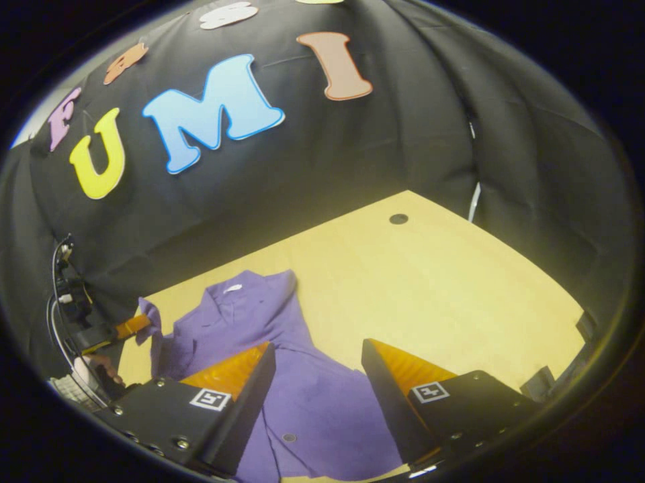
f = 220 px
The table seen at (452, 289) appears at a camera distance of thirteen inches.
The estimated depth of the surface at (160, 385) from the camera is two inches.
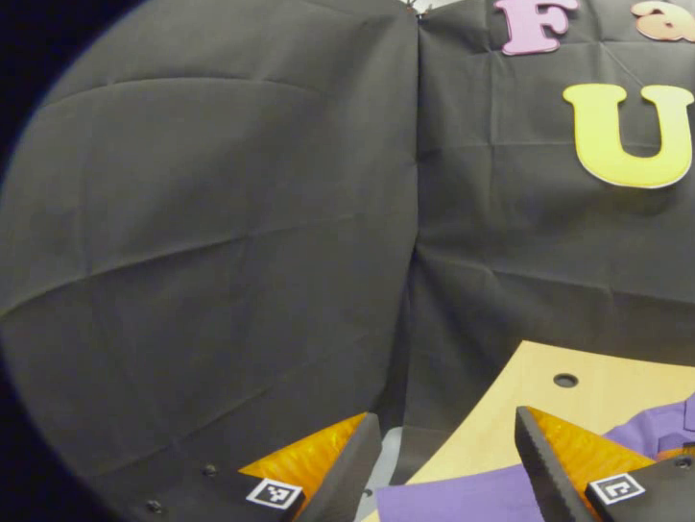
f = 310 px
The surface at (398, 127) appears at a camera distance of thirty-eight inches.
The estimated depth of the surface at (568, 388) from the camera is seventeen inches.
